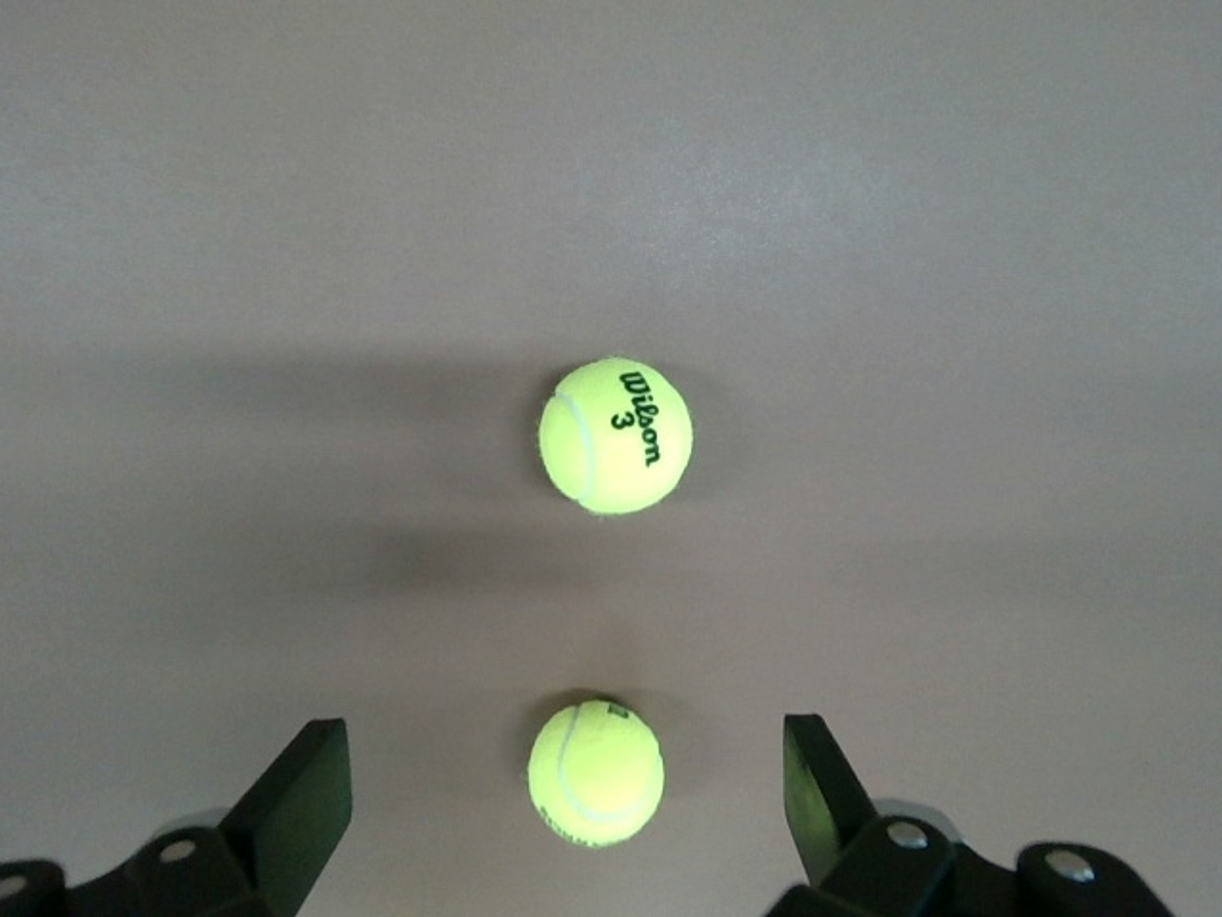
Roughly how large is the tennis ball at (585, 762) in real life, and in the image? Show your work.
Real span: about 6.6 cm
Edge pixels: (546, 723), (645, 822)
Span in pixels = sqrt((645 - 546)^2 + (822 - 723)^2) = 140 px
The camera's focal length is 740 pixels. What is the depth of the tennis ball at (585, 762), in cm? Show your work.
Distance from the camera = focal length * real span / span in pixels = 740 * 6.6 / 140 = 34.9 cm
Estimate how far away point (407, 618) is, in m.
0.377
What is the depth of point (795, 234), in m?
0.340
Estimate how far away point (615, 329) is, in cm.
34.8
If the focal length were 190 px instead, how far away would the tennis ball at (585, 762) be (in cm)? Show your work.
Distance from the camera = focal length * real span / span in pixels = 190 * 6.6 / 140 = 9.0 cm
